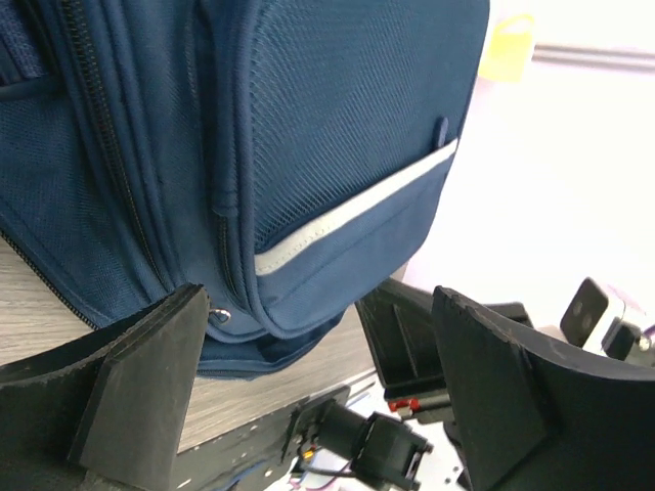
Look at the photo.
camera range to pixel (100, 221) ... 13.7 cm
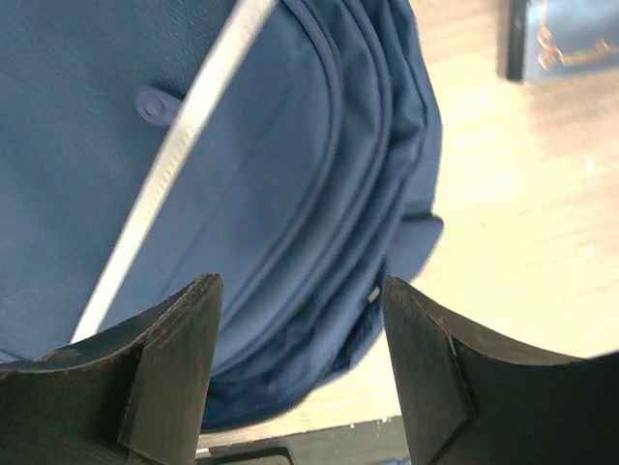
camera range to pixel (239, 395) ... 22.8 cm
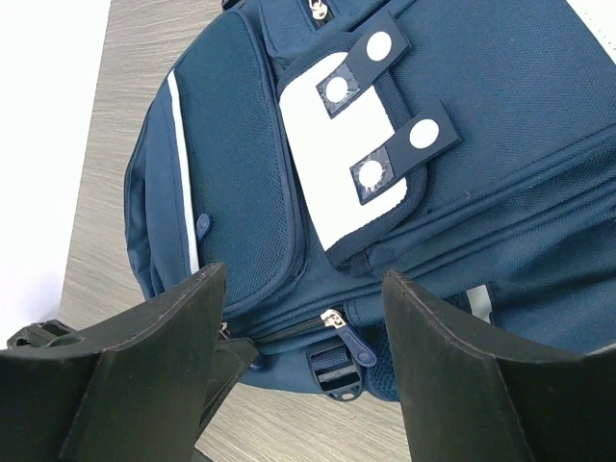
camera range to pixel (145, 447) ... 8.2 cm
